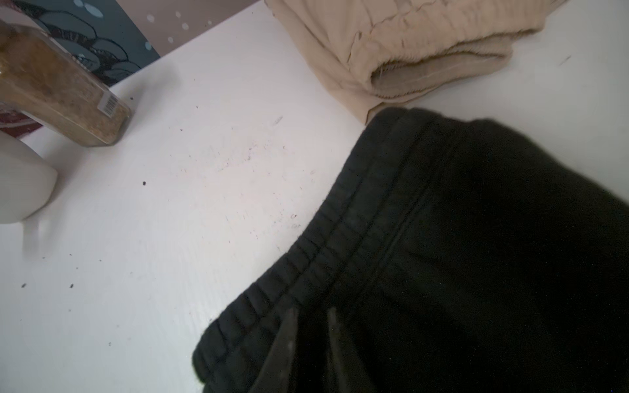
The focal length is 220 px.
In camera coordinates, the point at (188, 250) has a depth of 17.4 centimeters.
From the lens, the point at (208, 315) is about 15.3 centimeters away.
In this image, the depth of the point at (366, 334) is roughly 10.3 centimeters.
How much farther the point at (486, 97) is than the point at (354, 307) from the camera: 7.6 centimeters.
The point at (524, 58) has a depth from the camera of 19.1 centimeters.
